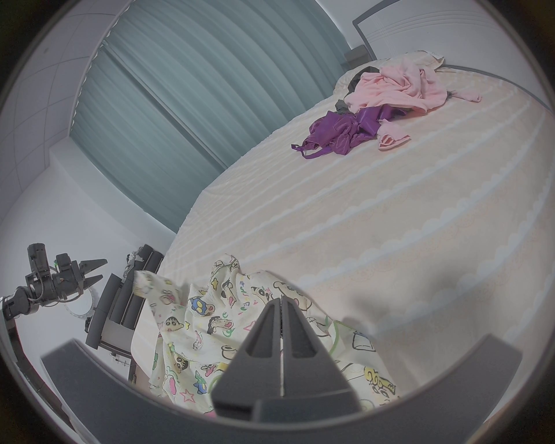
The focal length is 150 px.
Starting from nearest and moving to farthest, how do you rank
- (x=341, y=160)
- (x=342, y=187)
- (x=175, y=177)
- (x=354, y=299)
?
(x=354, y=299) → (x=342, y=187) → (x=341, y=160) → (x=175, y=177)

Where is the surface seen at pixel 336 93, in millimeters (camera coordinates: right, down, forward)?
(416, -903, 802)

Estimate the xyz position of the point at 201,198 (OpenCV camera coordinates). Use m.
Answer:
(-0.632, -0.197, 1.169)

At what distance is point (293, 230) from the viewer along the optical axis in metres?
0.266

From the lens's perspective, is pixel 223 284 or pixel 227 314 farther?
pixel 223 284

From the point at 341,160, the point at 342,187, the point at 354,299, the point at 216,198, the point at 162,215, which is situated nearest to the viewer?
the point at 354,299

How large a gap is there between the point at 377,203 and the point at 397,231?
55 millimetres

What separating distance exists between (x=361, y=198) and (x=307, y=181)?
0.151 metres

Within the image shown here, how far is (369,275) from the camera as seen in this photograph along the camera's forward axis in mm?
146

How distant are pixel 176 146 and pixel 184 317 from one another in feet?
5.708

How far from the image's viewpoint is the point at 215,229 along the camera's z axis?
0.513 meters

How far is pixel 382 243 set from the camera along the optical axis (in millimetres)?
156

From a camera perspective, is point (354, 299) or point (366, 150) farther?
point (366, 150)

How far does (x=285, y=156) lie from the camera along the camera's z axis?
0.530 m

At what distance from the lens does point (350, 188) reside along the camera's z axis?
241 millimetres

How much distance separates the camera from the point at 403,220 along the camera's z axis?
0.502ft

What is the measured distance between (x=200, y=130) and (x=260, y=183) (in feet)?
4.276

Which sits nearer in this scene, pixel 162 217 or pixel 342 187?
pixel 342 187

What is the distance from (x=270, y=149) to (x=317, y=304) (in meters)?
0.768

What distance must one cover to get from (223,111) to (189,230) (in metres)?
1.155

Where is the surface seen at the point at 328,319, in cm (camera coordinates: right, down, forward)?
(5.7, 10.7, 14.3)

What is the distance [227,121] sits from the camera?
123.3cm

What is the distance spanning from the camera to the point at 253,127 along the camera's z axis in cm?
128.5
